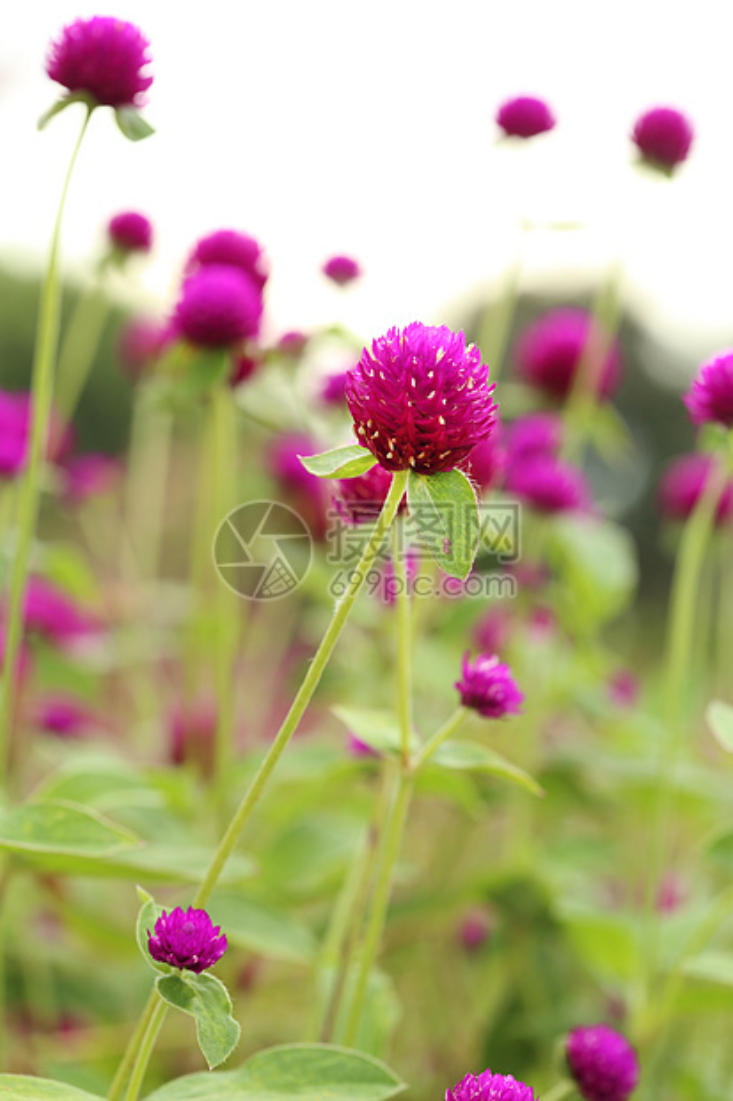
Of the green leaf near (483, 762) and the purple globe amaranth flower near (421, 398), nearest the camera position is the purple globe amaranth flower.
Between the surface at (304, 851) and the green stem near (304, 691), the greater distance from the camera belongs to the surface at (304, 851).
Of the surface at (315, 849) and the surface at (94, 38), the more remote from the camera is the surface at (315, 849).
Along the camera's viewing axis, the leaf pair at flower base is 27 centimetres out.
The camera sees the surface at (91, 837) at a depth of 30 centimetres.
